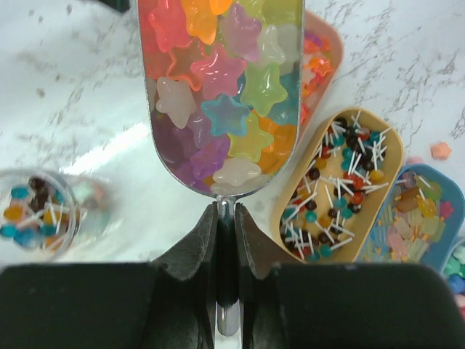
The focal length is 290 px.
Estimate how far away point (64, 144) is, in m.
0.321
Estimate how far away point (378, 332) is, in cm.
2.9
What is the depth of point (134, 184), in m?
0.328
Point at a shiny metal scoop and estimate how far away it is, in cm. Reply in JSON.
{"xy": [221, 58], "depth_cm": 10.2}
